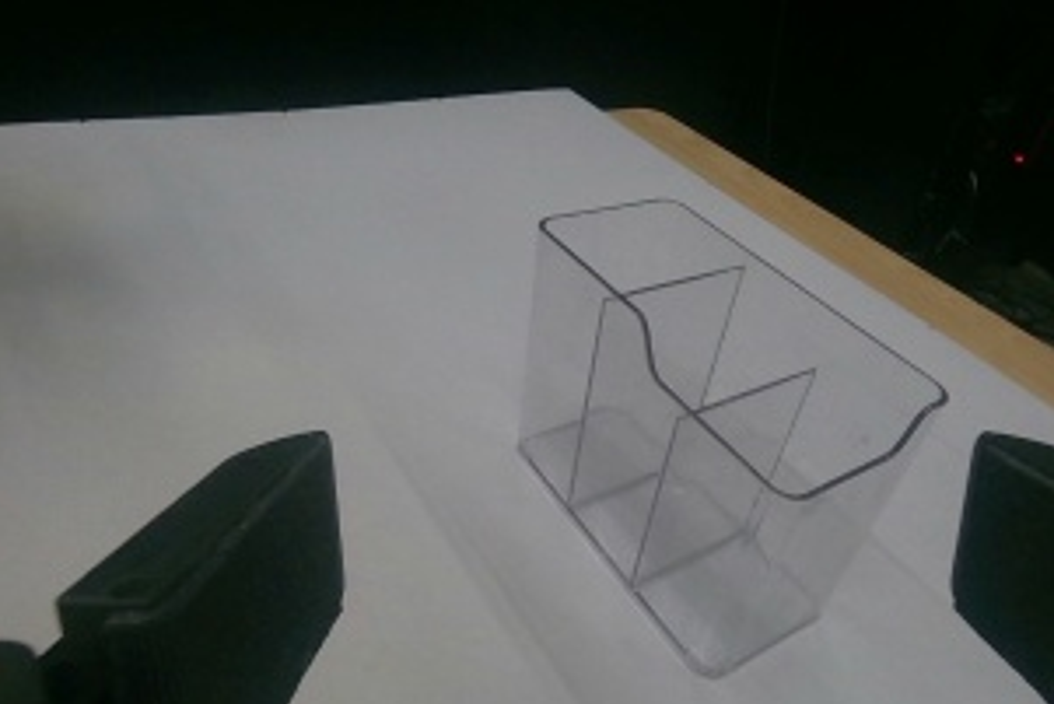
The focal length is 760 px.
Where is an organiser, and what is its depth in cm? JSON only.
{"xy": [723, 411], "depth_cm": 22.8}
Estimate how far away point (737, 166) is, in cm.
66.5
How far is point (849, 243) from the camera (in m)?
0.564
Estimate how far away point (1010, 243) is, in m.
2.104
